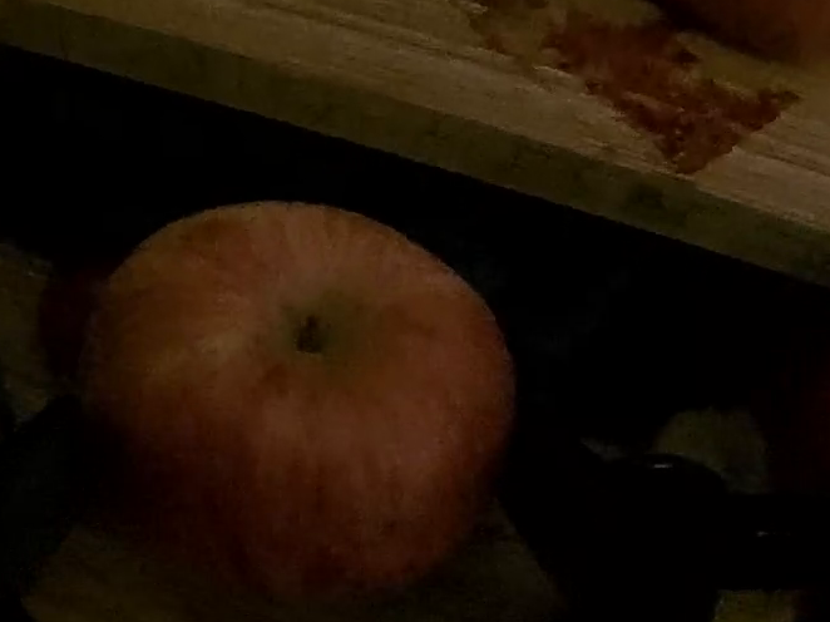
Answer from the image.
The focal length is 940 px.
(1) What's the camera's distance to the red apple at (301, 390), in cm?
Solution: 11.0
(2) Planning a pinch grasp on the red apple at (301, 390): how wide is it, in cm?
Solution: 5.6
